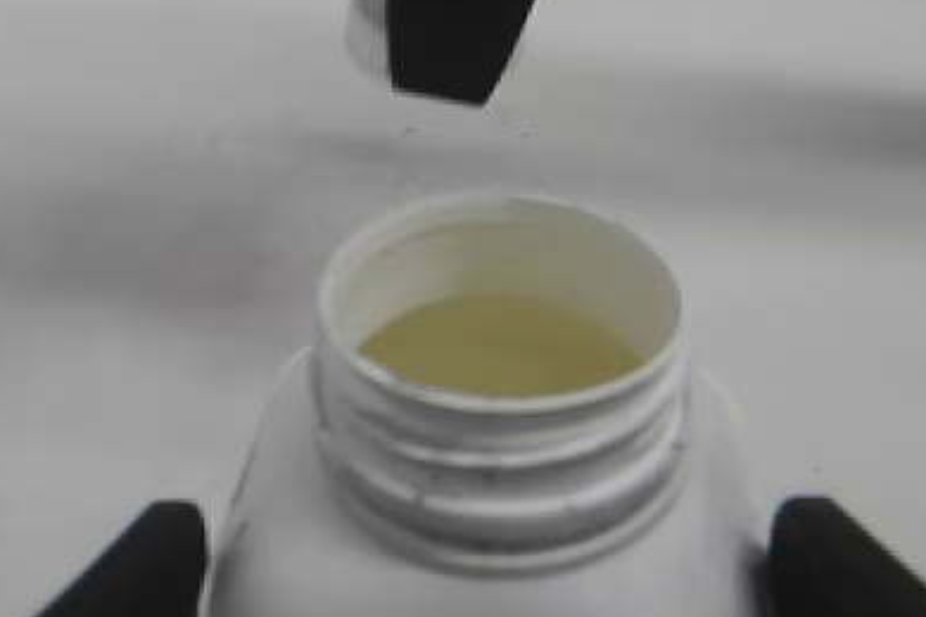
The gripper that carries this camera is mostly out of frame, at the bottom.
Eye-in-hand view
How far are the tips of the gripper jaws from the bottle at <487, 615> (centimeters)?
Something like 3.9 centimeters.
